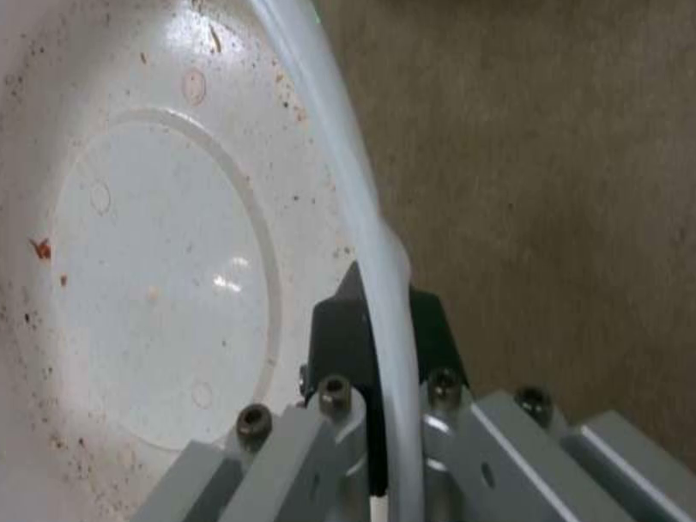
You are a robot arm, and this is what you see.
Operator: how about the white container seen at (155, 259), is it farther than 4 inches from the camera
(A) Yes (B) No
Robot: A
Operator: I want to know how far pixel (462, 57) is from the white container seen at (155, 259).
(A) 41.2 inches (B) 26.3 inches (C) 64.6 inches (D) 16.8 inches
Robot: B
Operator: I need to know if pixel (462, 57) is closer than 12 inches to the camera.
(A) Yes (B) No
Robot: B
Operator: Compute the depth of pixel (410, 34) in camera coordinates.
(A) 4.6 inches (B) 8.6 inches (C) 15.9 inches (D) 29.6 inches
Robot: D
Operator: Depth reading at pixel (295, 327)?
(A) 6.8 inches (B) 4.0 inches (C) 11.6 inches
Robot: A
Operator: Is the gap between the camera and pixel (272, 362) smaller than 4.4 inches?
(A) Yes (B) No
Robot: B
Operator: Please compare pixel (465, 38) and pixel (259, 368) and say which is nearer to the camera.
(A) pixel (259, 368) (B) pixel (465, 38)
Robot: A
